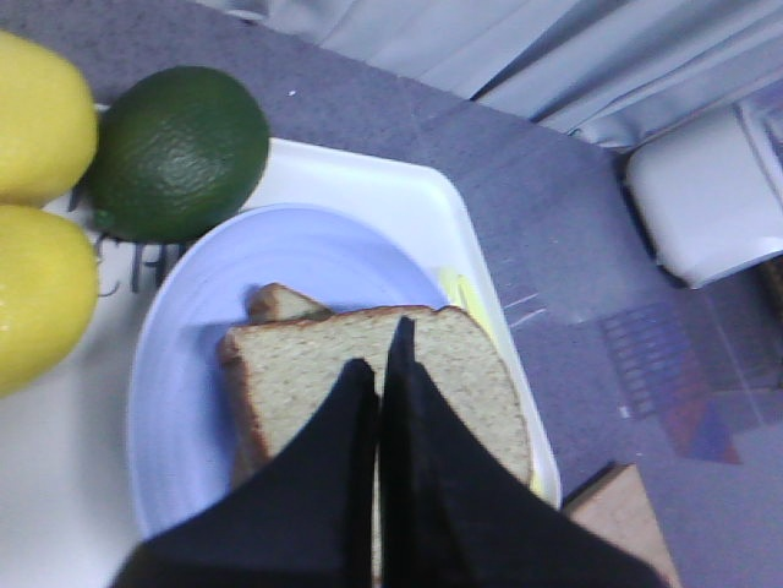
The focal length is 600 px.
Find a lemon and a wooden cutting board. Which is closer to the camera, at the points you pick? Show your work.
Lemon: at (47, 257), depth ~ 18.0 cm
Wooden cutting board: at (616, 508), depth ~ 49.0 cm
Depths: 18.0 < 49.0
Closer to the camera: lemon
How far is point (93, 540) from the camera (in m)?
0.21
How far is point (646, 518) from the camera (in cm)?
51.5
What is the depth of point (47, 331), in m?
0.18
